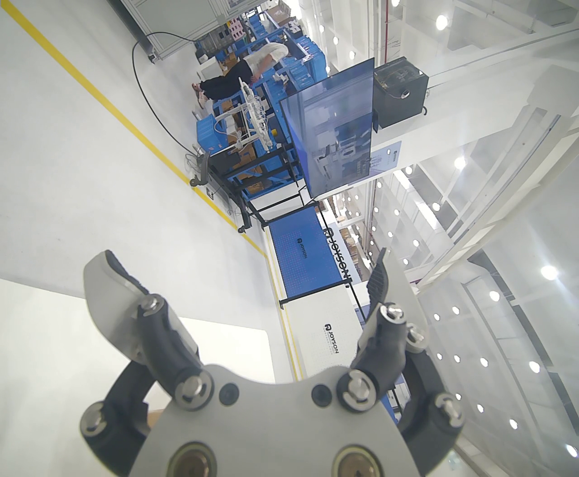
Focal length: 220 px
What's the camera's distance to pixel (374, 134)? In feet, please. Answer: about 10.7 feet
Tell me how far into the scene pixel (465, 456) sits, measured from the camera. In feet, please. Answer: about 13.8 feet
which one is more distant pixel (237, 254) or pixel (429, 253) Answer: pixel (429, 253)
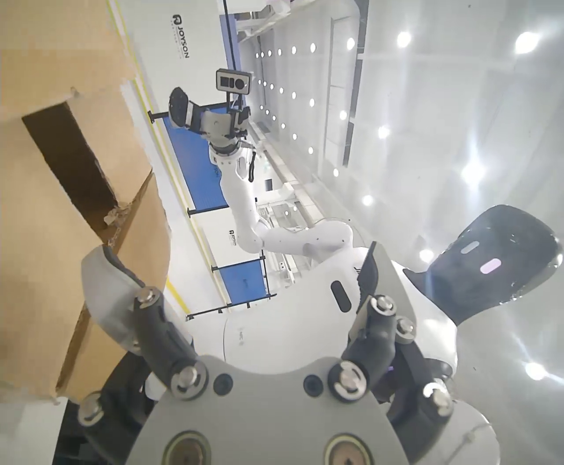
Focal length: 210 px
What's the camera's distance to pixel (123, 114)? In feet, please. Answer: about 0.8 feet
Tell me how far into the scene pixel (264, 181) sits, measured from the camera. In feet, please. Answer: about 21.0 feet
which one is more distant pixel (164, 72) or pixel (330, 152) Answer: pixel (330, 152)
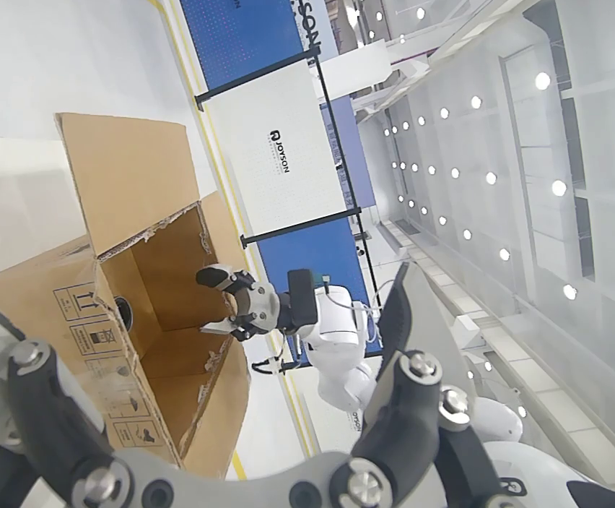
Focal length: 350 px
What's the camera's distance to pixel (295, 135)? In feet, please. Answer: about 10.2 feet
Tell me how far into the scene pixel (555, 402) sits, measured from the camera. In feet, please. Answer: about 18.0 feet
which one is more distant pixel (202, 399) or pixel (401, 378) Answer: pixel (202, 399)
